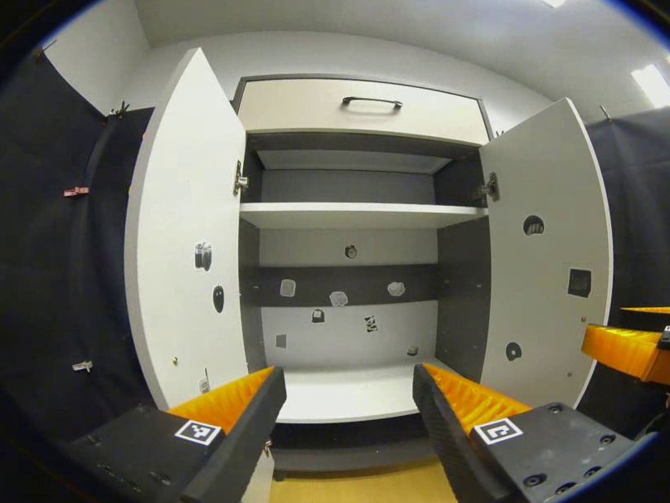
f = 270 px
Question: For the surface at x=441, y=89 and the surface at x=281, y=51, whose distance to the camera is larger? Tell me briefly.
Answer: The surface at x=281, y=51 is further.

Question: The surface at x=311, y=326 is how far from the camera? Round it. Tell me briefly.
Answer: Looks like 21 inches.

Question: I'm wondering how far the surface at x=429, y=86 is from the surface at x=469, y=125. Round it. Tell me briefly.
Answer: It's about 4 inches.

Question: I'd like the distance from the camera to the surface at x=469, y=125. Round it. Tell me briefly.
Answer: The camera is 14 inches from the surface at x=469, y=125.

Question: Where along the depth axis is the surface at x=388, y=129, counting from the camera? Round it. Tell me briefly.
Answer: Roughly 14 inches.

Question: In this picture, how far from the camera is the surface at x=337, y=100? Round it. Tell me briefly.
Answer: It's about 14 inches away.

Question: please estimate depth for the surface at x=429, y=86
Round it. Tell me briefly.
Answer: 14 inches or so.

